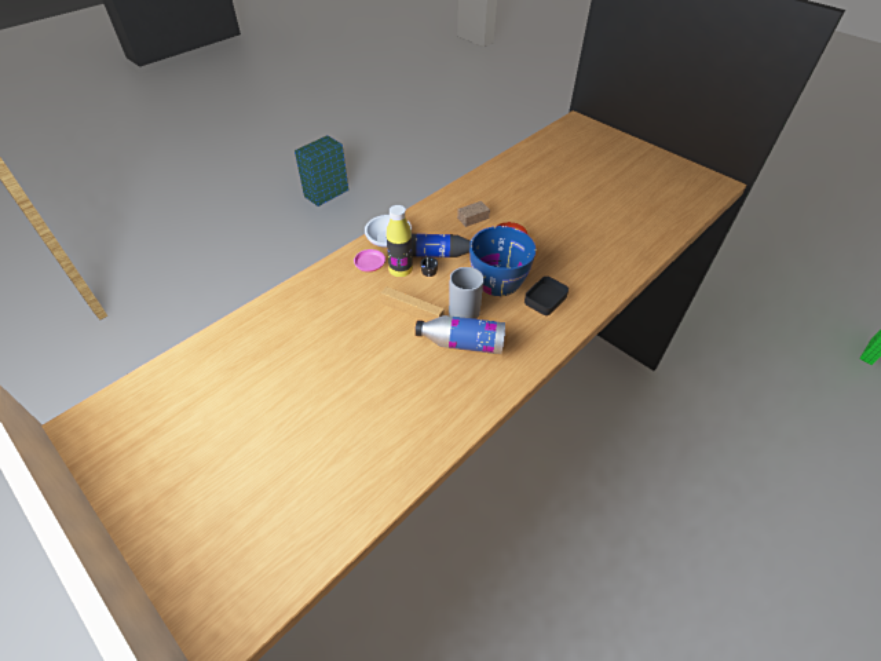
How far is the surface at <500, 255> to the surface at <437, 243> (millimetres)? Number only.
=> 135
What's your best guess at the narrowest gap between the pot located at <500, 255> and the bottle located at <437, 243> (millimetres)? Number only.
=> 21
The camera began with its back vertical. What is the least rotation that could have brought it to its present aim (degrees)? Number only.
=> 49
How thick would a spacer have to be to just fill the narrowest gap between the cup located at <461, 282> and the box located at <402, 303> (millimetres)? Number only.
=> 15
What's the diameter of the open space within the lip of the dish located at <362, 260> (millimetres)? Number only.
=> 62
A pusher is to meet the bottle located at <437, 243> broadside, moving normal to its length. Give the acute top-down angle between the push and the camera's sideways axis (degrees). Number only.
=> 89
